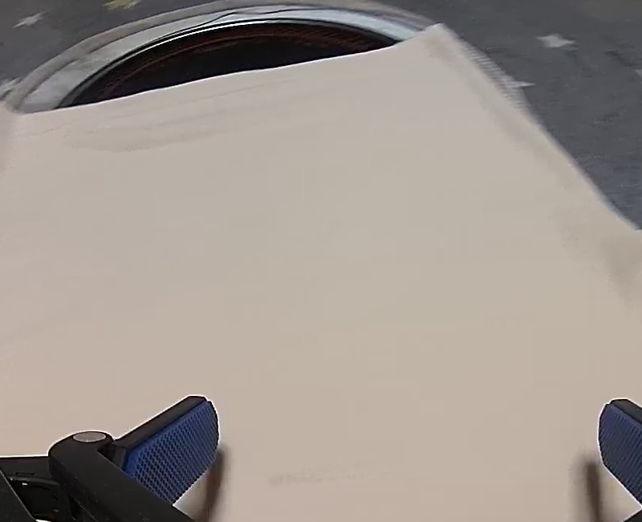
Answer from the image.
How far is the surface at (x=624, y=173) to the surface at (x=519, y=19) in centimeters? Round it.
About 17 cm.
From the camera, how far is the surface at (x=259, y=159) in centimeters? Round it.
About 27 cm.
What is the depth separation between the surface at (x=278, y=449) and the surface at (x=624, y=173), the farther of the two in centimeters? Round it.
About 9 cm.
